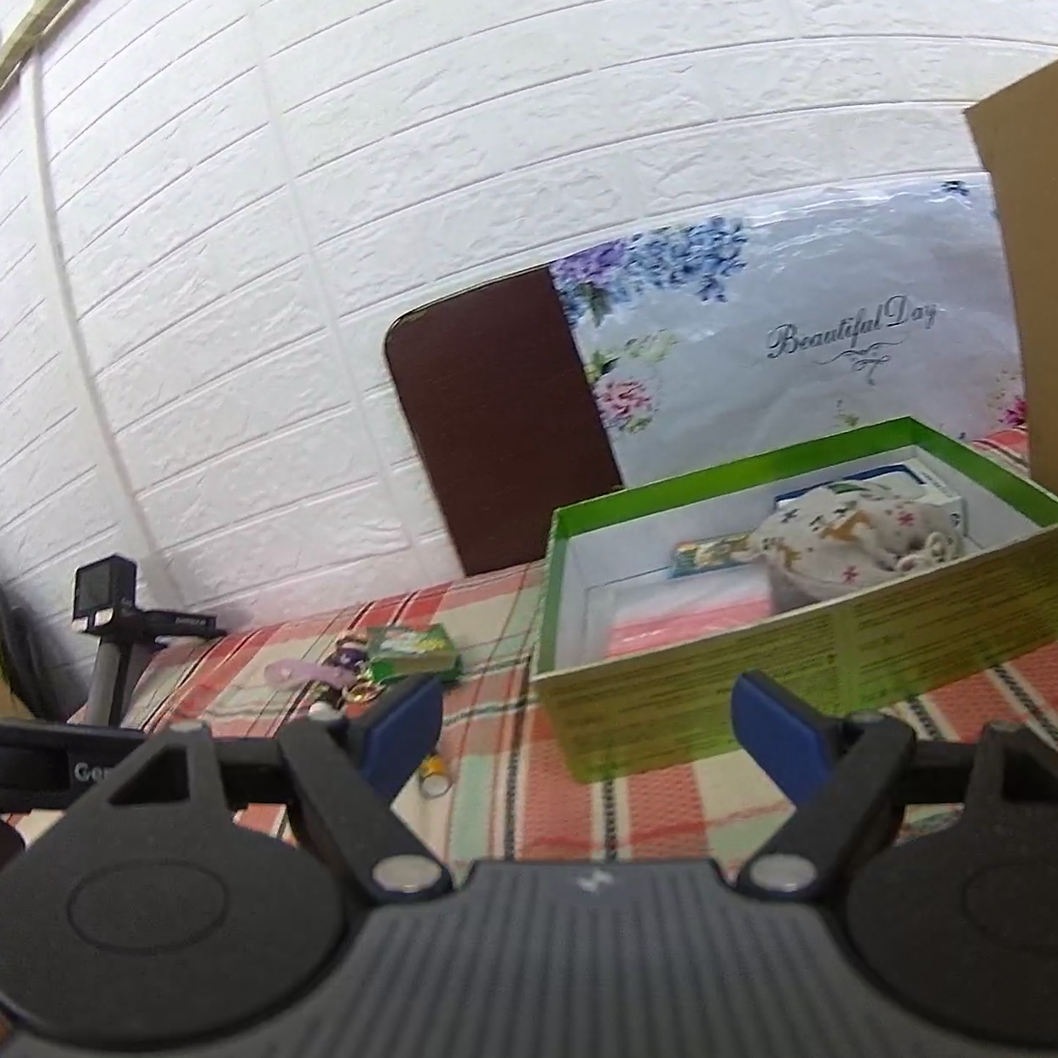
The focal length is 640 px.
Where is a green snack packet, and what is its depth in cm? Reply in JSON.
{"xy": [400, 651], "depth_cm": 39.6}
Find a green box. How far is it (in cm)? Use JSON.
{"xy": [916, 633], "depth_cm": 25.4}
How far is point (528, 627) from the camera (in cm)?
44.6
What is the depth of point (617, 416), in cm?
52.5
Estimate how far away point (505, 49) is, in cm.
43.1
